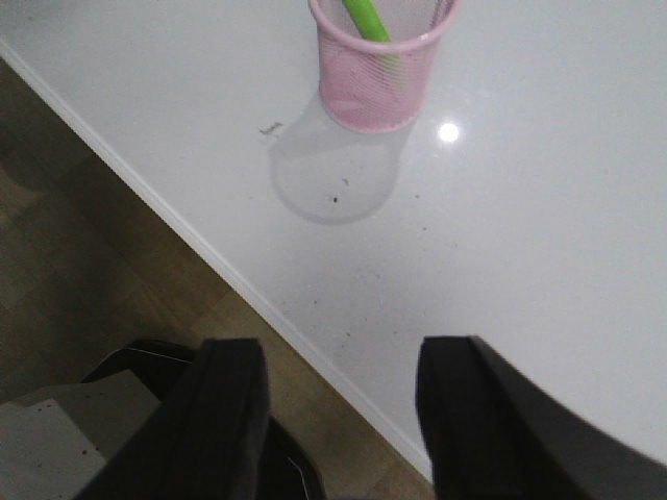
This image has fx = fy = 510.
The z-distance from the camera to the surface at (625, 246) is 350 mm.
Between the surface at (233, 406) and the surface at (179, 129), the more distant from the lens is the surface at (179, 129).
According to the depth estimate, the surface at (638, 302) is 337 mm from the camera.
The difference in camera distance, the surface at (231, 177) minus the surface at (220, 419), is 284 mm.
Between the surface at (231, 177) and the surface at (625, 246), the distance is 276 mm.
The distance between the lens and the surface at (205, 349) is 105 mm.
